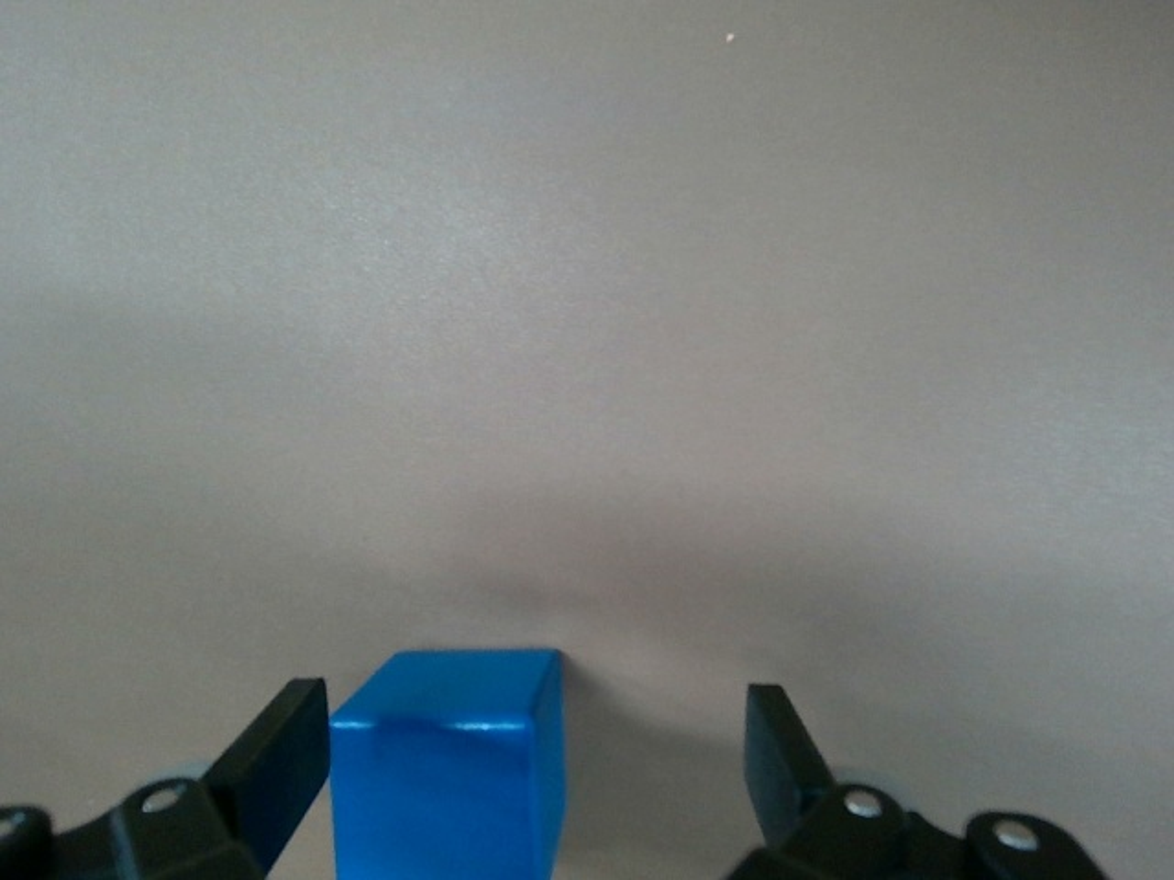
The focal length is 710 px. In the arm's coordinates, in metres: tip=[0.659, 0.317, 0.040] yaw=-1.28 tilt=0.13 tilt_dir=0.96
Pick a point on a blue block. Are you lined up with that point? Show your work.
Blue block: at (446, 747)
Where the gripper would land: (549, 687)
Gap right in the image: about -0.021 m
Gap up in the image: about -0.008 m
Image right, in the arm's axes = (cos(yaw), sin(yaw)) = (cos(-1.28), sin(-1.28)) = (0.287, -0.958)
Image up, in the arm's axes = (-sin(yaw), cos(yaw)) = (0.958, 0.287)
Move = gap right * image right + gap up * image up = -0.021 * (0.287, -0.958) + (-0.008) * (0.958, 0.287) = (-0.014, 0.018) m
Goal = tip + move = (0.659, 0.317) + (-0.014, 0.018) = (0.645, 0.335) m
Distance to move = sqrt((-0.014)^2 + 0.018^2) = 0.023 m
Lined up (within 0.02 m)? 0.023 >= 0.02, so no
